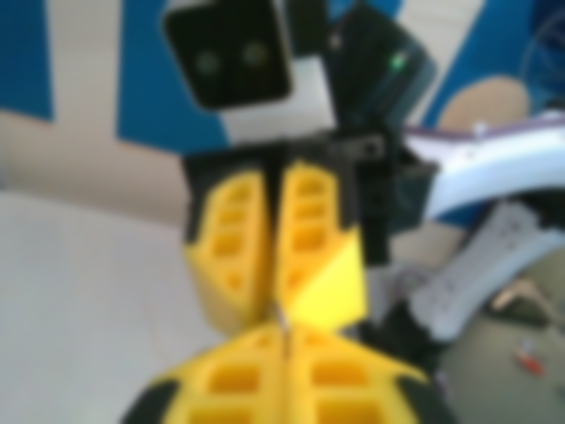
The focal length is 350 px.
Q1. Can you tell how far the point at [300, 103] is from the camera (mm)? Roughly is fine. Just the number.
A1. 150

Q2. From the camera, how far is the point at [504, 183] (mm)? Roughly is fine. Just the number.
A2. 308

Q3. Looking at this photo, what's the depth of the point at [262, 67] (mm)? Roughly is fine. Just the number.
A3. 128

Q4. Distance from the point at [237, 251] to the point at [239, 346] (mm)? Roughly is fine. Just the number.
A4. 41

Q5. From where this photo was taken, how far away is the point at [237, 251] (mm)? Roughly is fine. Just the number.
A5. 113

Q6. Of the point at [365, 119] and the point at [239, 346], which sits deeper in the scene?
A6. point at [365, 119]

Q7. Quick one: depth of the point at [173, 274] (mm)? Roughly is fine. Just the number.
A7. 599

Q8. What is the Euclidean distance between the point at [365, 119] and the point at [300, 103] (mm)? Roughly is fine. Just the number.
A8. 78

